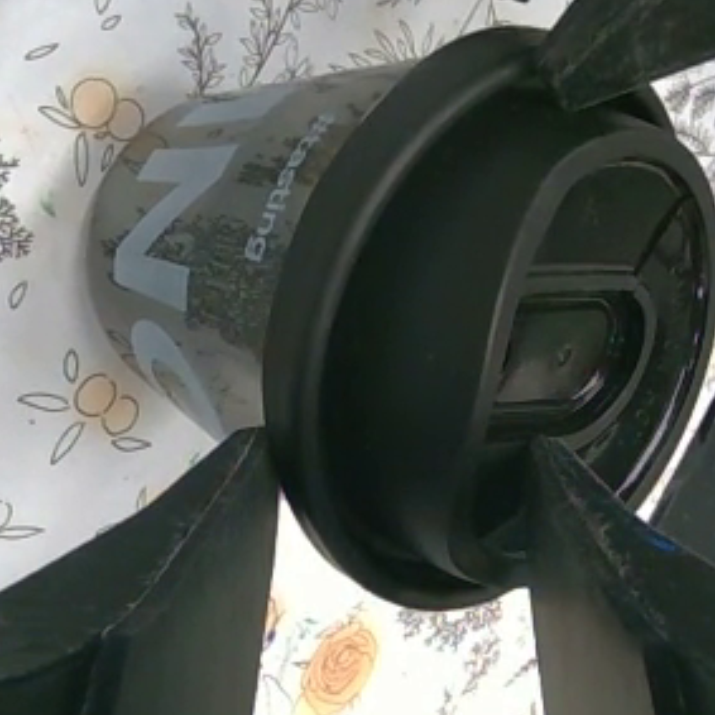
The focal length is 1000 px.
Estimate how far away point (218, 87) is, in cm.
21.5
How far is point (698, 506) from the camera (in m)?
0.412
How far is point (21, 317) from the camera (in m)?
0.197
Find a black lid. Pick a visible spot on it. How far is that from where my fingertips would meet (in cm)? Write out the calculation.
Where the fingertips would meet: pixel (393, 457), depth ≈ 14.9 cm
Black lid: pixel (476, 291), depth ≈ 11.9 cm
Forward = object depth - fingertip depth = 11.9 - 14.9 = -3.0 cm
Right of the fingertips ≈ 1.0 cm
Down from the fingertips ≈ -2.3 cm
Distance = √(forward² + right² + down²) = √((-3.0)² + 1.0² + (-2.3)²) = 3.9 cm
